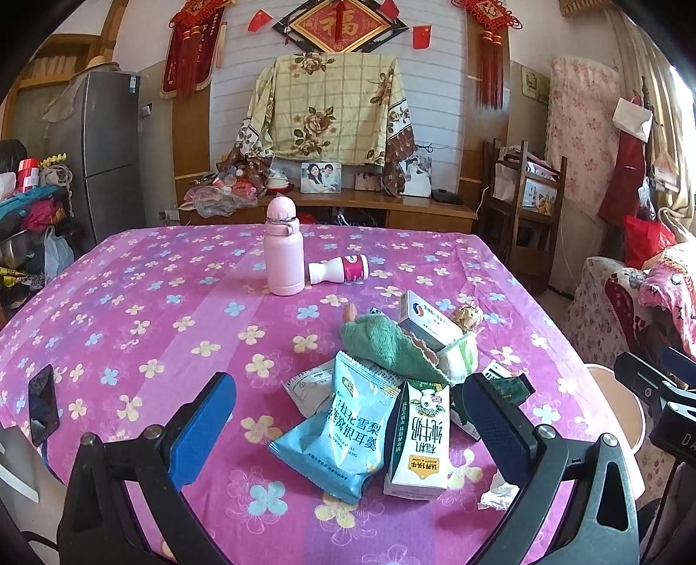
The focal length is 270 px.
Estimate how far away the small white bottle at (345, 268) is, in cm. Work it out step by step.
True size: about 11.7 cm
Edges: (305, 271), (368, 267)
Size in the image = sqrt((368 - 305)^2 + (271 - 267)^2) = 63 px
Distance from the camera = focal length * true size / size in the image = 270 * 11.7 / 63 = 50.1 cm
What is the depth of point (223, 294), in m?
0.466
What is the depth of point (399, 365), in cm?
28.3
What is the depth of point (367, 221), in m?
1.587
